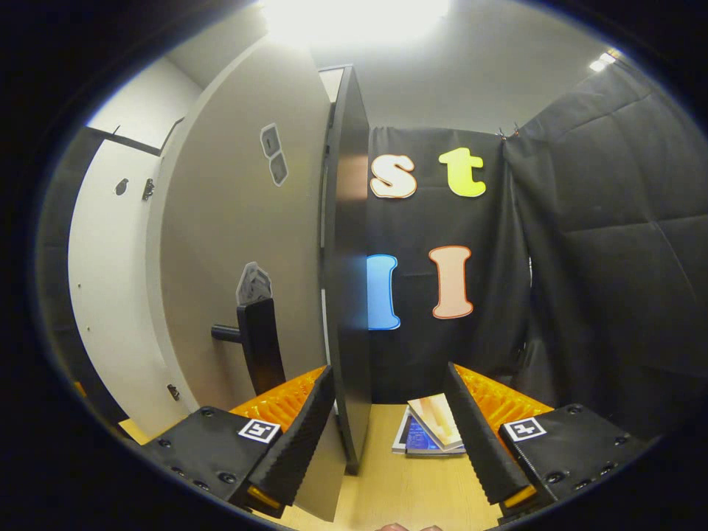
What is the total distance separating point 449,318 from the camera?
748 millimetres

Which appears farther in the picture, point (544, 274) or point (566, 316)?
point (544, 274)

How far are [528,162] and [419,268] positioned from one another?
1.981ft

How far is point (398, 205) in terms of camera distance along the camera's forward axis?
783 mm

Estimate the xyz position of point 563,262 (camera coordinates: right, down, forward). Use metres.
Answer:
(0.588, -0.015, 0.470)

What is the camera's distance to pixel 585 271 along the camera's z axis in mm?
380

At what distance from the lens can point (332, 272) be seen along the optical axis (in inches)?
11.83

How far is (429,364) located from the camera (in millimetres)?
749

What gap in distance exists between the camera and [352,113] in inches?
13.88

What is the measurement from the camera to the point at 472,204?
755 millimetres

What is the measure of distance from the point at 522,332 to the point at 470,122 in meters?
1.03

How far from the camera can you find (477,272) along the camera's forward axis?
74.2cm

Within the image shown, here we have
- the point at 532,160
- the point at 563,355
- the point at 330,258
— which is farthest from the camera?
the point at 532,160

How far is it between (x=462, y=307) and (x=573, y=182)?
23.49 inches

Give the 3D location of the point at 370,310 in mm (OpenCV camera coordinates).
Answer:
(51, 161, 735)

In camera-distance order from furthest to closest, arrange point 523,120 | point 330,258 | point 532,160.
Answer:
point 523,120 > point 532,160 > point 330,258

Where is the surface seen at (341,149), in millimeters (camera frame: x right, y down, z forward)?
(-25, -193, 308)

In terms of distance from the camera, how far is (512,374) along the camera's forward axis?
0.66 metres

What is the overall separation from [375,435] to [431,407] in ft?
0.70

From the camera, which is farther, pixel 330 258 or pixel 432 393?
pixel 432 393

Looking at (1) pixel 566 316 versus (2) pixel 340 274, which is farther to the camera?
(1) pixel 566 316

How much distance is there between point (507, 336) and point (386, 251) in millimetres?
572

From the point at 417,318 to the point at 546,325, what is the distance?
46.2cm
